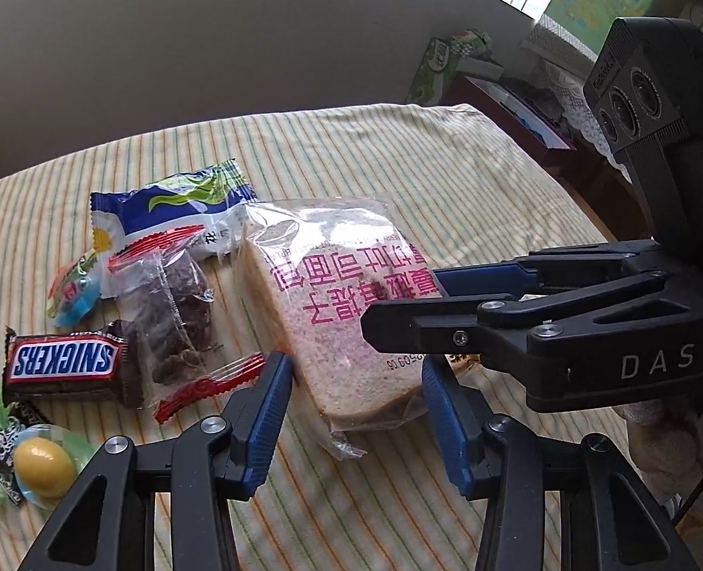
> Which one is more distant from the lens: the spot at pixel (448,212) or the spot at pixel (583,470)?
the spot at pixel (448,212)
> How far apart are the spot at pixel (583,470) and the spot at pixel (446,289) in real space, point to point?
about 11.1cm
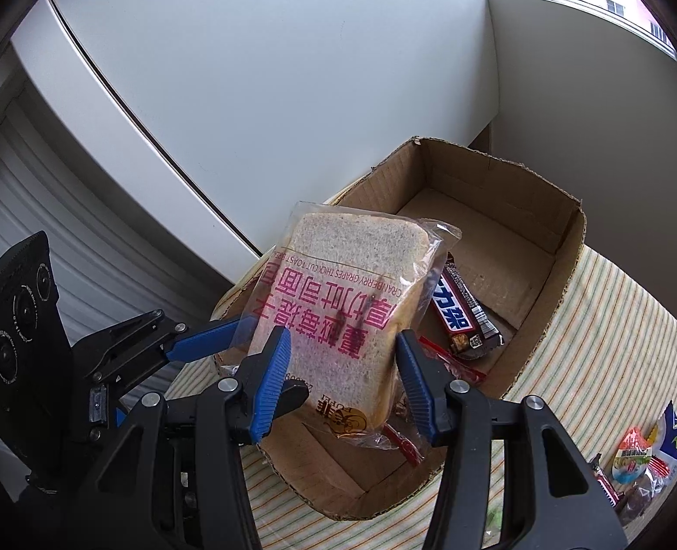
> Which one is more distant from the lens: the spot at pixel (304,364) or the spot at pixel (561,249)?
the spot at pixel (561,249)
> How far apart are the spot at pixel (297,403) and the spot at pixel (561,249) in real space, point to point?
about 21.5cm
